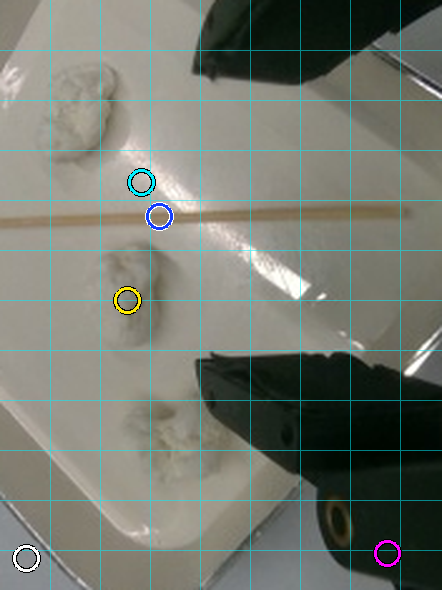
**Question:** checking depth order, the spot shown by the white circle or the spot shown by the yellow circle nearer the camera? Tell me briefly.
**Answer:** The spot shown by the yellow circle, I think.

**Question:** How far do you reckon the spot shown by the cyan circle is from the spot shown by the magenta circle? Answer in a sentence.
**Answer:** My estimate is 11.4 cm.

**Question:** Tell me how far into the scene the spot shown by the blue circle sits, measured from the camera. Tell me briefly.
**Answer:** About 14.8 cm.

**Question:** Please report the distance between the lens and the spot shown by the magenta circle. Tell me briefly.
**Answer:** 5.9 cm from the camera.

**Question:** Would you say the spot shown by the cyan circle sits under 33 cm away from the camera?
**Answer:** yep

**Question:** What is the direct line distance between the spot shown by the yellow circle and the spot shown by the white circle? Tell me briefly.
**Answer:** About 10.3 cm, straight-line.

